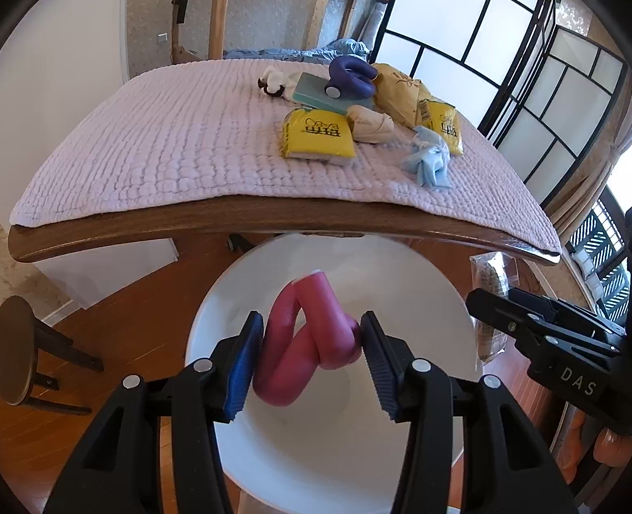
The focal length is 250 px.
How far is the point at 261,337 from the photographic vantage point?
10.5cm

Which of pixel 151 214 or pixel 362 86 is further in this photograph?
pixel 362 86

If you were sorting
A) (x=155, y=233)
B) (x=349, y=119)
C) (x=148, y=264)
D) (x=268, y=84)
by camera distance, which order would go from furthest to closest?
(x=148, y=264), (x=268, y=84), (x=349, y=119), (x=155, y=233)

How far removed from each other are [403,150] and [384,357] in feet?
0.724

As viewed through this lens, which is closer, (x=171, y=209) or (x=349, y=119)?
(x=171, y=209)

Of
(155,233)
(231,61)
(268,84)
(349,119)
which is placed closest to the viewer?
(155,233)

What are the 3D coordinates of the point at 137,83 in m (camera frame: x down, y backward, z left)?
(-0.298, -0.263, 0.301)

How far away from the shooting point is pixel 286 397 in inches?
3.38

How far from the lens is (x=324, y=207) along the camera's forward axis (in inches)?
6.65

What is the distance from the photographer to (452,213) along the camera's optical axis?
0.194 meters

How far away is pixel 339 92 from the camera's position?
21.5 centimetres

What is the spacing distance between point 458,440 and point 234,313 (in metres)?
0.243

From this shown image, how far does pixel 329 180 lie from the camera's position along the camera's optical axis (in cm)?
17.6

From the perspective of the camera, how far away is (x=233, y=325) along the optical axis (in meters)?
0.211

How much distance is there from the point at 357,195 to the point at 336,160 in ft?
0.107

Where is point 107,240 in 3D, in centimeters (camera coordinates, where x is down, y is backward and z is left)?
(-1.2, -12.4, 14.0)

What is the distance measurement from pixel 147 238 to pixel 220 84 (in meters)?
0.262

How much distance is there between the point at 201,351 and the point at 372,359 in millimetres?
134

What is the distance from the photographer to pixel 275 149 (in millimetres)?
186

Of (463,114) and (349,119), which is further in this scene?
(463,114)

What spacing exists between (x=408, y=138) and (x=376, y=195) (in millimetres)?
138

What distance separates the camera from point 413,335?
0.937 feet

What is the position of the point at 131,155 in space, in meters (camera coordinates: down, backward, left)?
(-0.089, -0.158, 0.159)
